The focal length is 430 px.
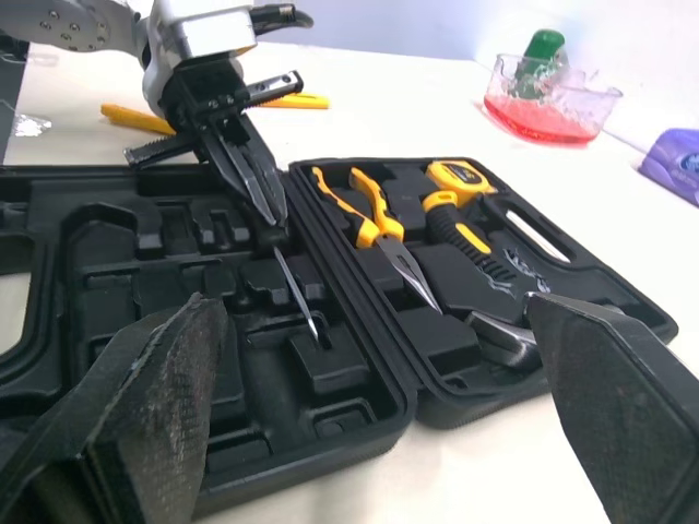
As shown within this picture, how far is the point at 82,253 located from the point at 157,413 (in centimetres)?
22.0

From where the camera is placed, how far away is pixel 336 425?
194 mm

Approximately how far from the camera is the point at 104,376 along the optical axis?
0.062 meters

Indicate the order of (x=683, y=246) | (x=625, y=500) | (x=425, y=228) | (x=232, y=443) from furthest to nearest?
(x=683, y=246) → (x=425, y=228) → (x=232, y=443) → (x=625, y=500)

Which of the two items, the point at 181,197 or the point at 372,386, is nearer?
the point at 372,386

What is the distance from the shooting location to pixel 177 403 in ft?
0.227

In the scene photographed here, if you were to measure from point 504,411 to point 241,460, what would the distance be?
13.4cm

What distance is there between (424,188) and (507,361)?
170 mm

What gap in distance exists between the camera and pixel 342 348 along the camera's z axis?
0.702 ft

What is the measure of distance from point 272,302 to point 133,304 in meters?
0.071

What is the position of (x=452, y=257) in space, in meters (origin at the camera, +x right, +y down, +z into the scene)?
(0.067, -0.005, 0.282)

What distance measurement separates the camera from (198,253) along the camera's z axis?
26.1 cm

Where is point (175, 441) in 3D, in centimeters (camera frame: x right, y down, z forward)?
(-2.8, 2.8, 6.8)

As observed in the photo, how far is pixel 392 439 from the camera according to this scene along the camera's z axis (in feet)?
0.583

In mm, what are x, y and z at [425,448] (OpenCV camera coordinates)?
(35, 85, 198)

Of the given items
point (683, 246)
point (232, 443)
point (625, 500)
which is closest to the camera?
point (625, 500)

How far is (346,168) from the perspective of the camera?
0.358m

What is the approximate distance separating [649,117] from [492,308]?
1.934 feet

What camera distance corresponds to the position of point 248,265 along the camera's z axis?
0.247 m

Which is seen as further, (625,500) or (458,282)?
(458,282)

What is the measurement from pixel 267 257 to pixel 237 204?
0.045 m

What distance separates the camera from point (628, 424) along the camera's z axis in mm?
65

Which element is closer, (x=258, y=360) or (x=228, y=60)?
(x=258, y=360)
